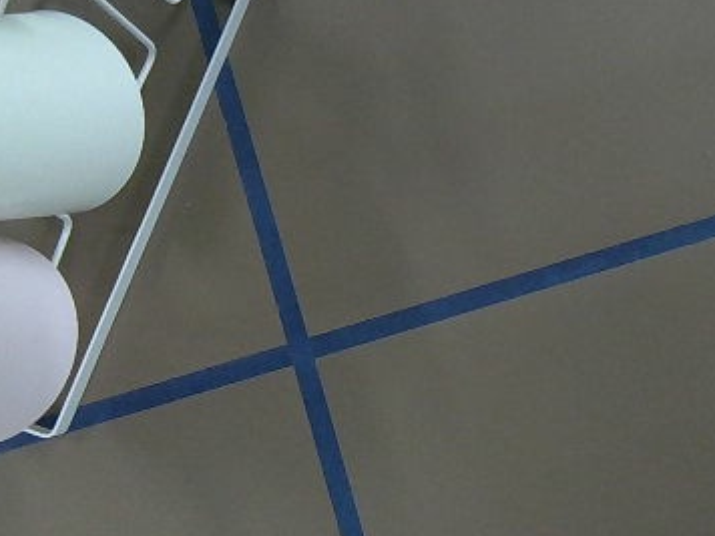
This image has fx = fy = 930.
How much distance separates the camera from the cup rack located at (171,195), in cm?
44.1 cm
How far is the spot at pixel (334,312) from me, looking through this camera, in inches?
16.9 in
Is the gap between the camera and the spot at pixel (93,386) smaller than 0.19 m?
no
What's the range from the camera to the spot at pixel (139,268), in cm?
43.9 cm
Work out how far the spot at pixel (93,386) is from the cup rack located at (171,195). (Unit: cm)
9.3 cm
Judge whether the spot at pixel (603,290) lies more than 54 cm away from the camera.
no
